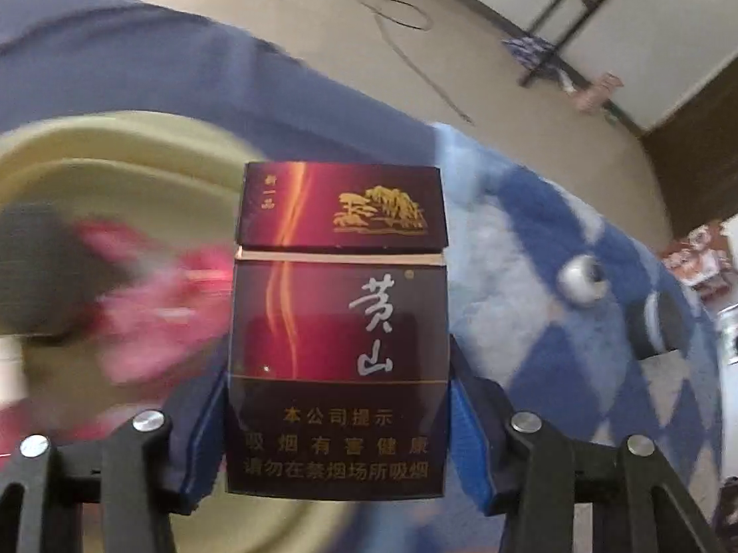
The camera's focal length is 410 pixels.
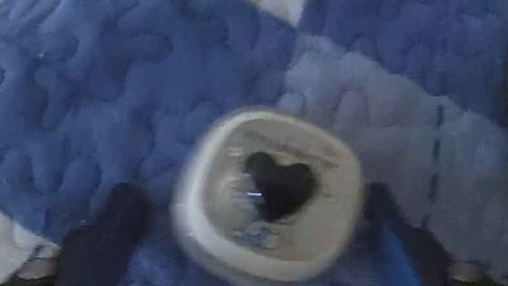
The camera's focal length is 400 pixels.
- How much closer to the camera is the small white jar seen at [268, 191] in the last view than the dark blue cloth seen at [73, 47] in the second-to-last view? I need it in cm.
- 16.8 cm.
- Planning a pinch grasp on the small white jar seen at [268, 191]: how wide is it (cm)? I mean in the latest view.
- 4.4 cm.
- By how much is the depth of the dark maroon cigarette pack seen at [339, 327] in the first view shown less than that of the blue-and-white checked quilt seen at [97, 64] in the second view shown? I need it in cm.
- 2.6 cm.
